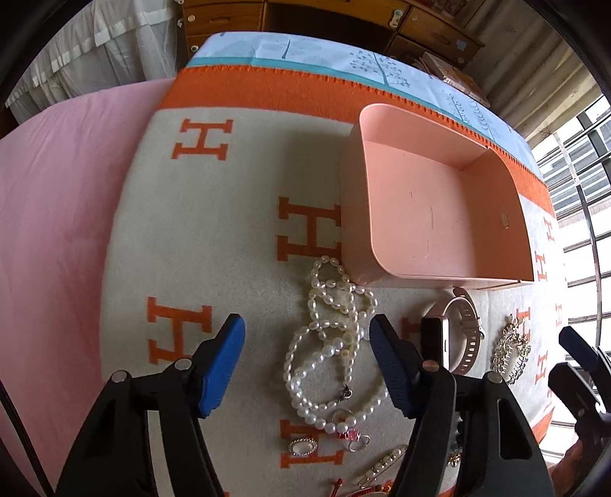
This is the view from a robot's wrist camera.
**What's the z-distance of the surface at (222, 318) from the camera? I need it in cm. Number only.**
13.5

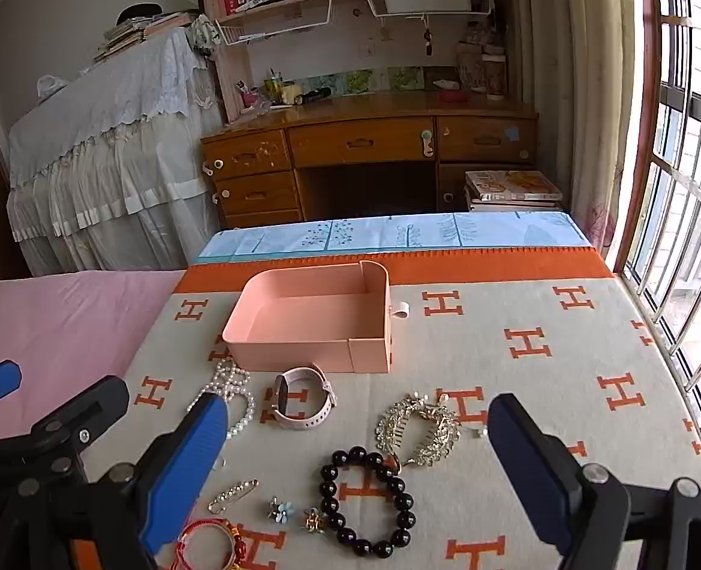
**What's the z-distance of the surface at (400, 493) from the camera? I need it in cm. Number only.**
25.3

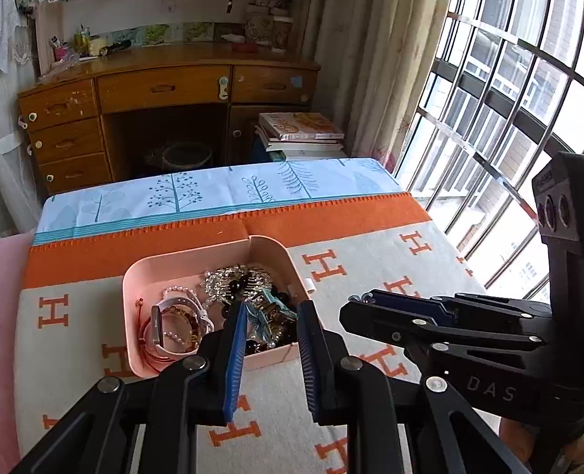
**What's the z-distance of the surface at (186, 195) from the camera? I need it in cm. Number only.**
40.8

